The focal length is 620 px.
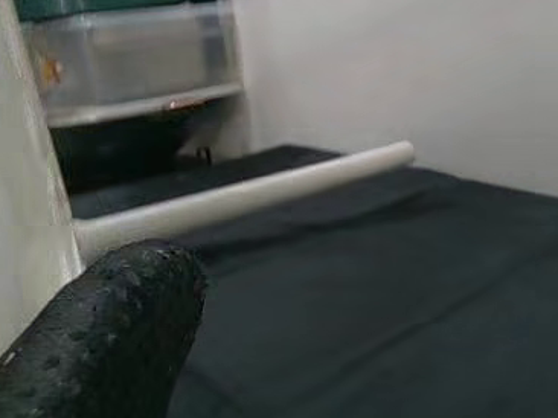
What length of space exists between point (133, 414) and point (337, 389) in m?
0.330

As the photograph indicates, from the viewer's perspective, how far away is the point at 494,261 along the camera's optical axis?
0.533 metres

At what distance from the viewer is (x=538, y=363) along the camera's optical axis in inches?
14.91

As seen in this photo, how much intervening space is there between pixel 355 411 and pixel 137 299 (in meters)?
0.311

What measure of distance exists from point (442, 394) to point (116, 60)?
2.536 ft

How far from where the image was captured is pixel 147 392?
80 millimetres

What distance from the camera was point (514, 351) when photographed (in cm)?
39.7

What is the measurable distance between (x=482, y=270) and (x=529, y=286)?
0.048 m

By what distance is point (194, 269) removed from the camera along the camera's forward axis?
3.97 inches

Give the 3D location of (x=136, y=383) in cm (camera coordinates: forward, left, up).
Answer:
(7.7, 1.7, -2.1)

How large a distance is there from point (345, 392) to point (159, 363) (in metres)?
0.321

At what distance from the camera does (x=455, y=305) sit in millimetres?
468

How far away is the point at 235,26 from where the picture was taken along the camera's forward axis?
107.4 centimetres

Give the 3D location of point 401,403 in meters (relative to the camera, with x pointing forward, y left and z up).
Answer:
(0.364, -0.073, -0.115)

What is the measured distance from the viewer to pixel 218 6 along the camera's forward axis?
1.051m

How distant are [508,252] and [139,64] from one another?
0.668 m

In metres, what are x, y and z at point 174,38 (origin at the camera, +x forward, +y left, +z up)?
(1.014, 0.166, 0.274)

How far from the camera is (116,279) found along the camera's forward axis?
82 mm
